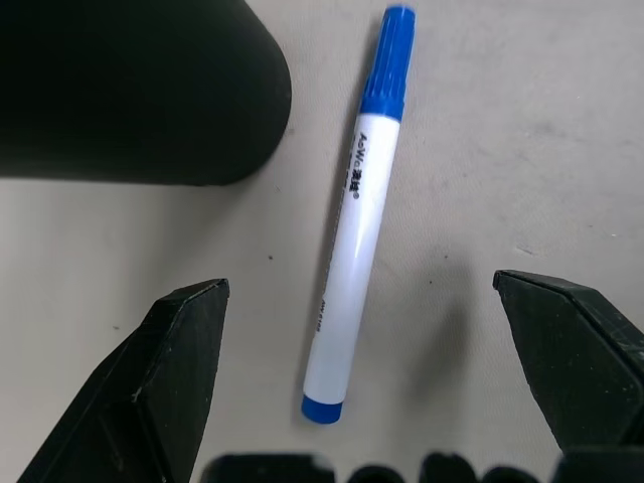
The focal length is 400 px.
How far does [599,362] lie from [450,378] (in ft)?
0.207

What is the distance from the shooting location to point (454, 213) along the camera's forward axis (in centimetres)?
12.1

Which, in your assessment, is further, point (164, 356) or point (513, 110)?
point (513, 110)

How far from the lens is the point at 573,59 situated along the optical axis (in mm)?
109

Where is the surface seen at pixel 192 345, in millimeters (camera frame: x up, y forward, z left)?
(-20, 78, 25)

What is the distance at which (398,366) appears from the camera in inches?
5.09

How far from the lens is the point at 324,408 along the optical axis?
123 millimetres

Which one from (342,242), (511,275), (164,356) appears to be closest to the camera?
(164,356)

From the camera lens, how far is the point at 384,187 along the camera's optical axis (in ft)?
0.382

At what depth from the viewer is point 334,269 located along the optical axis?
12.0 centimetres

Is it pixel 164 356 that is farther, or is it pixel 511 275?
pixel 511 275

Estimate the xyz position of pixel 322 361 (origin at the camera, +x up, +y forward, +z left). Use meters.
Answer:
(-0.037, 0.122, 0.000)

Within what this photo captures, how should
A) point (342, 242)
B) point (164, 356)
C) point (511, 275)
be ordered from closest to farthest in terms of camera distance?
point (164, 356) → point (511, 275) → point (342, 242)

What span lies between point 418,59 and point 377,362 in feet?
0.318

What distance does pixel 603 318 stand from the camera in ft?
0.225

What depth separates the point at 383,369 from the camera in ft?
0.429

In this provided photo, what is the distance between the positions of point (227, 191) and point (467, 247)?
3.29 inches

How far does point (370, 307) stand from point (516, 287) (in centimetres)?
5.0

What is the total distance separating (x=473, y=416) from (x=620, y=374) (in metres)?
0.070

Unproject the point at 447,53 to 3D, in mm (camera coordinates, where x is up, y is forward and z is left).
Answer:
(57, 118, -37)

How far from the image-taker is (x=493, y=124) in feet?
0.381

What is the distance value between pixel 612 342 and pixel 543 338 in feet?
0.061
